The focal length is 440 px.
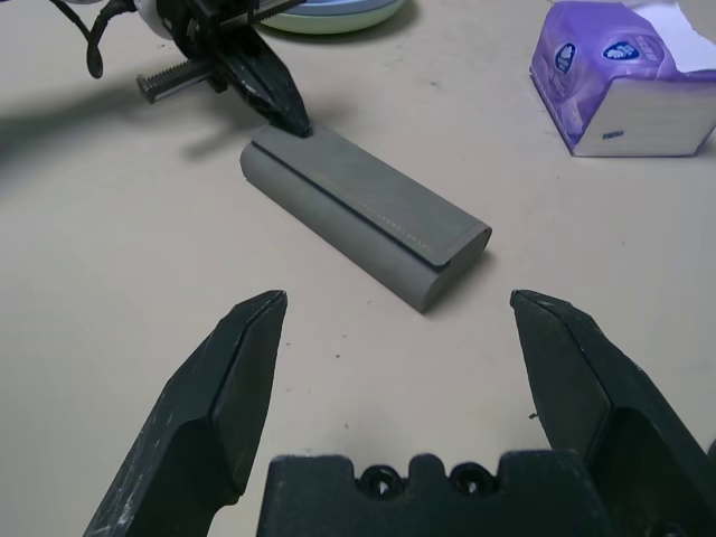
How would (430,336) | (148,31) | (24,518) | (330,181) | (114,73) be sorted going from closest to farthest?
(24,518), (430,336), (330,181), (114,73), (148,31)

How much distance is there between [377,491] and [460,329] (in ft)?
0.55

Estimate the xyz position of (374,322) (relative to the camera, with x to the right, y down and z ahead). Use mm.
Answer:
(11, 28, 222)

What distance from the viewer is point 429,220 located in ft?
0.77

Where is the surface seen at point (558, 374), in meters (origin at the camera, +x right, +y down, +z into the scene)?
(0.045, 0.024, 0.096)

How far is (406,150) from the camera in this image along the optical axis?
0.32 m

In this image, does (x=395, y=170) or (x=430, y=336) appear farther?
(x=395, y=170)

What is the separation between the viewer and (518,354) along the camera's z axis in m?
0.21

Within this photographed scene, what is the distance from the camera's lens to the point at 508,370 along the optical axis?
0.681 ft

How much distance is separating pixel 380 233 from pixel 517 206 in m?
0.10

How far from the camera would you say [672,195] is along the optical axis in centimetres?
29.5

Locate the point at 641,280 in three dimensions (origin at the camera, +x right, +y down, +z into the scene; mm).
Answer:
(163, 8, 247)

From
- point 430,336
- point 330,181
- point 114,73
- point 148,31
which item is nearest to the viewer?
point 430,336

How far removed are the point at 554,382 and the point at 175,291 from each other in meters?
0.19

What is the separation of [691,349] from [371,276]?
165mm

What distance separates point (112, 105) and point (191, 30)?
0.353ft

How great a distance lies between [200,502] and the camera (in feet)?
0.26

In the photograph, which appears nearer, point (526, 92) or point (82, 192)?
point (82, 192)

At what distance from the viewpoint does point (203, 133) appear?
1.040 ft

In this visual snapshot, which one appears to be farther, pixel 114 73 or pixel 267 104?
pixel 114 73

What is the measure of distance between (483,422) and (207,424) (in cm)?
14.8

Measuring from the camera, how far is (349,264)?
0.806 feet

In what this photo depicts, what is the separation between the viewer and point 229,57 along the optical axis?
0.27 meters
